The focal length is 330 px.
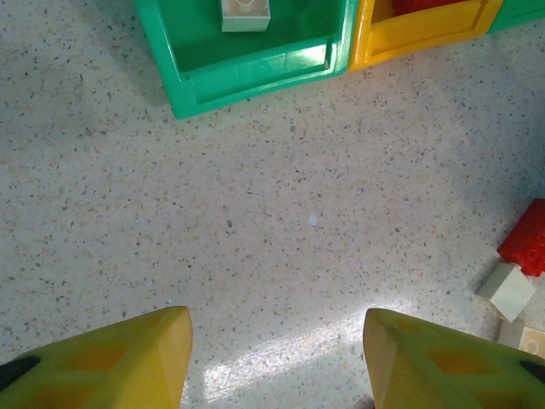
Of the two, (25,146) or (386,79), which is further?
(386,79)

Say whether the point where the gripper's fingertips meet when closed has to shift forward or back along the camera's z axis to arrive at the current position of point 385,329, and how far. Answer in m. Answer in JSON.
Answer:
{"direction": "back", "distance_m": 0.017}

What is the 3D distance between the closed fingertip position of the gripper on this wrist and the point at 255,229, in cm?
15.4

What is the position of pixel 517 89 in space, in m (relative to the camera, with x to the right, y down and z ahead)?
(0.220, -0.103, 0.295)

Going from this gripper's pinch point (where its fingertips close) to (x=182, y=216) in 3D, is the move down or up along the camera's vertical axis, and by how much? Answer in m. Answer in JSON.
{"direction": "up", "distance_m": 0.025}

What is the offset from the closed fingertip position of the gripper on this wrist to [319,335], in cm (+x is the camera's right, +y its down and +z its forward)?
(3.6, 6.8, 16.5)

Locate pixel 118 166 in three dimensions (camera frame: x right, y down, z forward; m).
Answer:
(-0.105, -0.025, 0.225)

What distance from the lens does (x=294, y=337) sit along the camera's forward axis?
25.4 centimetres

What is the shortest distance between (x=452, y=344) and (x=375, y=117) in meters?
0.23

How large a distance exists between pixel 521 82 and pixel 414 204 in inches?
6.11

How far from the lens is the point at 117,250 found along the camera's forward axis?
22.6cm

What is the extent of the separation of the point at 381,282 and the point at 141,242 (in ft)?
0.61

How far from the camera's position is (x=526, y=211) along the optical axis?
11.71 inches

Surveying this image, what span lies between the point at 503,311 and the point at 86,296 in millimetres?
327

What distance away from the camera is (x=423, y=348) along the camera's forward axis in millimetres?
67

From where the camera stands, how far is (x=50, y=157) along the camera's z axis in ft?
0.71

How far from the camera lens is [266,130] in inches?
9.71

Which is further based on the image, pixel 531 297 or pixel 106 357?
pixel 531 297

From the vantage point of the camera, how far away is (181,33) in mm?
227

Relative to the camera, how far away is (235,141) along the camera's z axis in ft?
0.79

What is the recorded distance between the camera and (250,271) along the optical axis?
0.806 ft

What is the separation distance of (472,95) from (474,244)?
13.0 cm

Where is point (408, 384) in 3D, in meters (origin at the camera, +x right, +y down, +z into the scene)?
(0.026, 0.035, 0.064)

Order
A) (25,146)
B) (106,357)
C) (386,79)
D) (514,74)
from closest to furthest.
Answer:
(106,357)
(25,146)
(386,79)
(514,74)

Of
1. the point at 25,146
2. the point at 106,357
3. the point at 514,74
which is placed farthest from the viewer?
the point at 514,74

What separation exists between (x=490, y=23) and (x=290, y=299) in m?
0.25

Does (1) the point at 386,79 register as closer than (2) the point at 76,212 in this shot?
No
